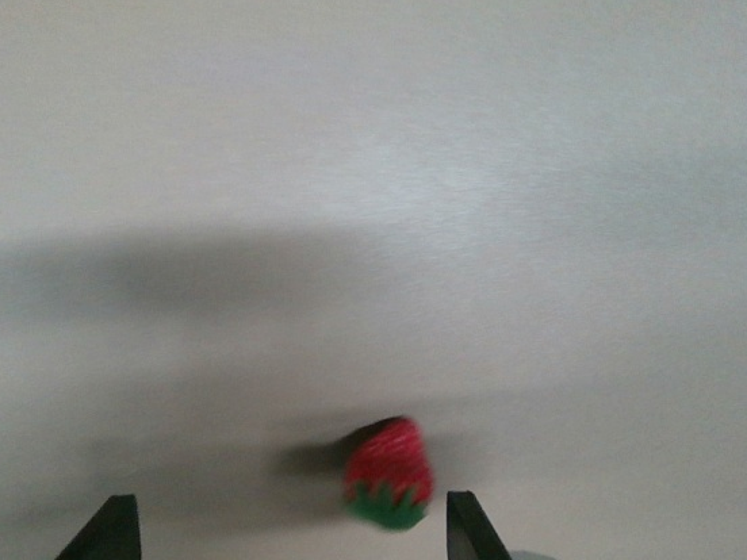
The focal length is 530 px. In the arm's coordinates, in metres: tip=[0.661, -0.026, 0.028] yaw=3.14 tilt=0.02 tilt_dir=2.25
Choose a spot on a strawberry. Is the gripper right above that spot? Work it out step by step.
Strawberry: at (389, 476)
Going straight down, the gripper lands at: (297, 459)
Gap right in the picture ≈ 0.031 m
Gap up in the picture ≈ 0.002 m
Picture right, in the arm's axes = (cos(yaw), sin(yaw)) = (cos(3.14), sin(3.14)) = (-1.000, 0.002)
Picture up, in the arm's axes = (-sin(yaw), cos(yaw)) = (-0.002, -1.000)
Move = gap right × picture right + gap up × picture up = 0.031 × (-1.000, 0.002) + 0.002 × (-0.002, -1.000) = (-0.031, -0.002) m
Target = tip + move = (0.661, -0.026) + (-0.031, -0.002) = (0.630, -0.028) m
Distance to move = √((-0.031)² + (-0.002)²) = 0.031 m
Lined up (within 0.02 m)? 0.031 ≥ 0.02, so no
